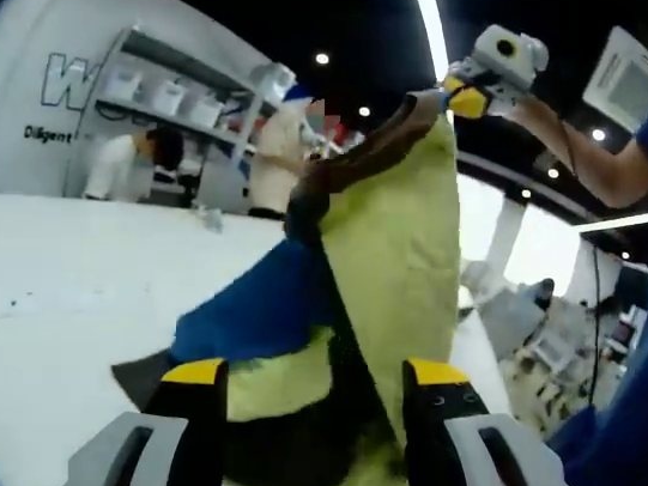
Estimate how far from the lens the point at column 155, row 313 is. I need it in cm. 28.0 cm
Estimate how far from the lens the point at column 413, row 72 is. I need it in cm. 268.9 cm
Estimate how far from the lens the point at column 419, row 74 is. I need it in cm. 269.3 cm
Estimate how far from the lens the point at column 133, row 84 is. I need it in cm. 119.4 cm
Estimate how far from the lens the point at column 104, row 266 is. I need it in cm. 31.3 cm
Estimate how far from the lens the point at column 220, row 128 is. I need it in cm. 217.8 cm
